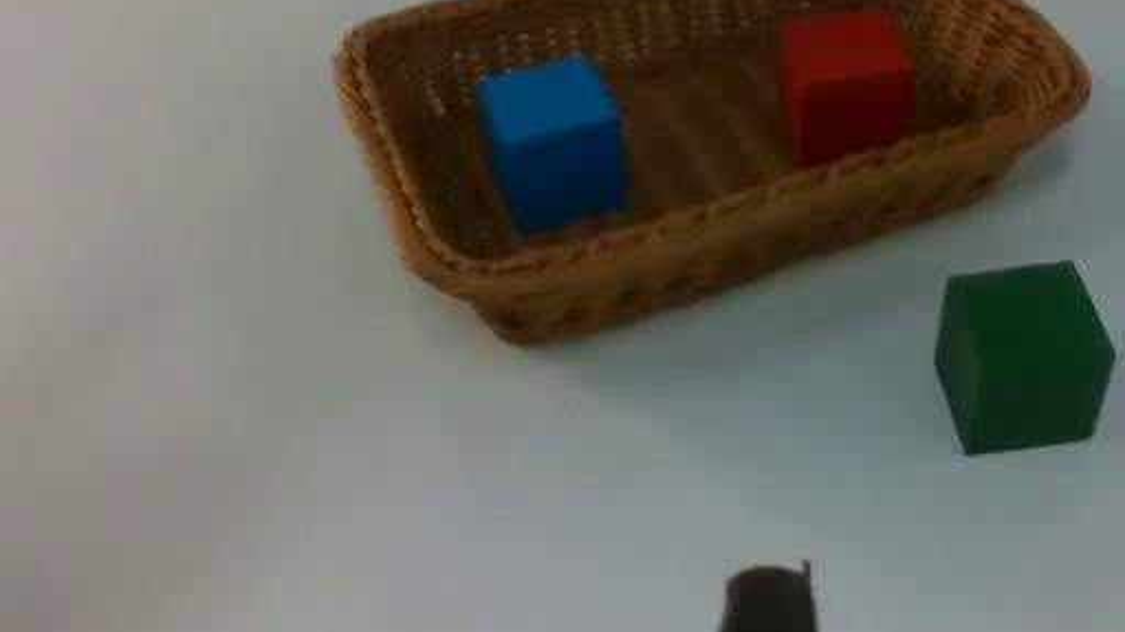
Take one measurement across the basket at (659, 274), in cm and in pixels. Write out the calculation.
True size: about 29.0 cm
Edge pixels: (384, 205), (1036, 13)
Size in the image = sqrt((1036 - 384)^2 + (205 - 13)^2) = 680 px
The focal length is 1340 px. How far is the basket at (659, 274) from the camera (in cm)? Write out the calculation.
Distance = focal length * true size / size in the image = 1340 * 29.0 / 680 = 57.1 cm
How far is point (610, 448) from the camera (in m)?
0.508
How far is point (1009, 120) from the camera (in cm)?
53.7
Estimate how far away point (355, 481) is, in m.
0.502
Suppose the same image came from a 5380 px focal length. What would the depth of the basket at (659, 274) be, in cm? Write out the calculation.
Distance = focal length * true size / size in the image = 5380 * 29.0 / 680 = 229.4 cm
